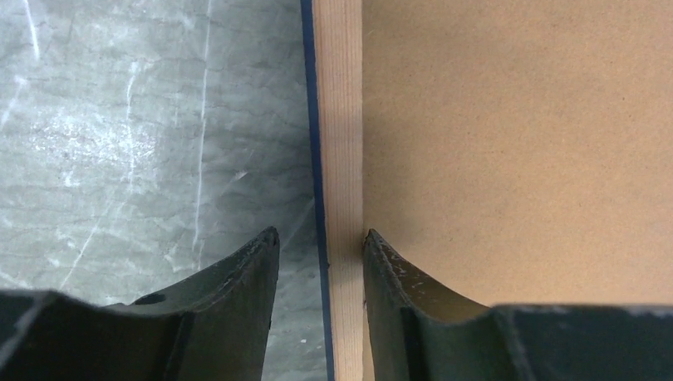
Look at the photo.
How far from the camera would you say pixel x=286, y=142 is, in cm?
13.5 centimeters
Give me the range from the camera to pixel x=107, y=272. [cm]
13.9 centimeters
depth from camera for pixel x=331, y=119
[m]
0.120 meters
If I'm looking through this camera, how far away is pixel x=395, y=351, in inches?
2.8 inches
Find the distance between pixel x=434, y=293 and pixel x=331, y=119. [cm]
6.5 centimeters
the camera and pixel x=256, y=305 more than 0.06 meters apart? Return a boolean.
true
